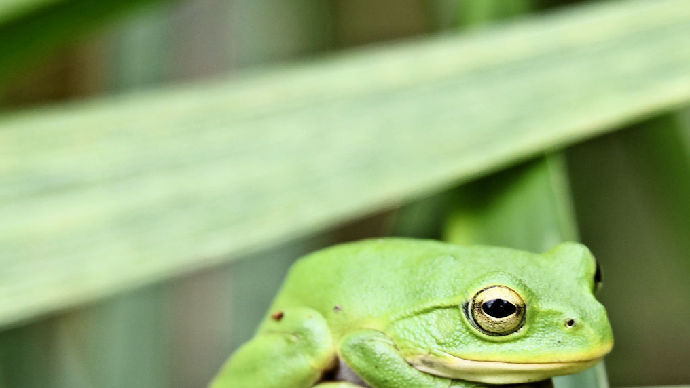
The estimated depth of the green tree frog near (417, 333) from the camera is 0.10 m.
